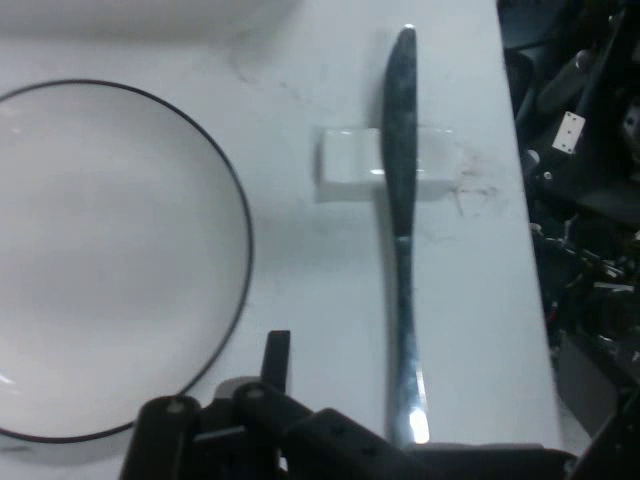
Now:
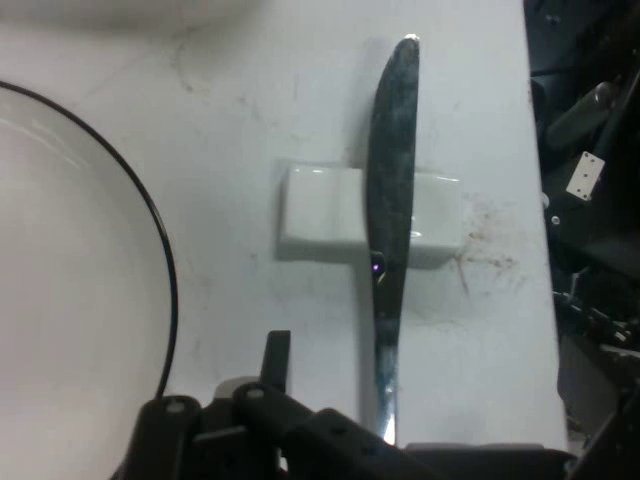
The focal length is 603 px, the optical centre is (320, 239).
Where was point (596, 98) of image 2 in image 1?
[576, 65]
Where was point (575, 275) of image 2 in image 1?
[567, 222]
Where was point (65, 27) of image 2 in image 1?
[148, 39]
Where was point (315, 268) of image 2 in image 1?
[348, 206]
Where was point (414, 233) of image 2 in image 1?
[419, 171]
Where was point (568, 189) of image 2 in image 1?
[554, 145]
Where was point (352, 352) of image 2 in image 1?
[379, 265]
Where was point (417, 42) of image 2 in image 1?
[414, 30]
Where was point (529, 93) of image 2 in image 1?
[502, 62]
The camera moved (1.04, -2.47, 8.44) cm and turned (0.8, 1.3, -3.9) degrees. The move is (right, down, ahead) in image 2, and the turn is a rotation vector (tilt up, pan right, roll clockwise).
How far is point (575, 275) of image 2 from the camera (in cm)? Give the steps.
In image 1: (567, 222)
Lens distortion: small
Without the rotation = (567, 222) rotated by (-0.8, -1.3, 3.9) degrees = (551, 247)
Parallax in y = 247 − 275 = -28 px
Pixels from centre = 247 − 239 = 8 px
Depth = (focal length × move down − pixels from centre × move ahead) ÷ parallax = (603 × (-2.47) − 8 × 8.44) ÷ (-28) = (-1489.41 − 67.52) ÷ (-28) = -1556.93 ÷ (-28) = 55.6 cm
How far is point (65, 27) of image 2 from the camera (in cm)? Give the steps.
In image 1: (148, 39)
Lens distortion: small
Without the rotation = (148, 39) rotated by (-0.8, -1.3, 3.9) degrees = (148, 35)
Parallax in x = 148 − 65 = 83 px
Pixels from centre = 148 − 320 = -172 px
Depth = (focal length × move right − pixels from centre × move ahead) ÷ parallax = (603 × 1.04 − (-172) × 8.44) ÷ 83 = (627.12 − (-1451.68)) ÷ 83 = 2078.8 ÷ 83 = 25.0 cm
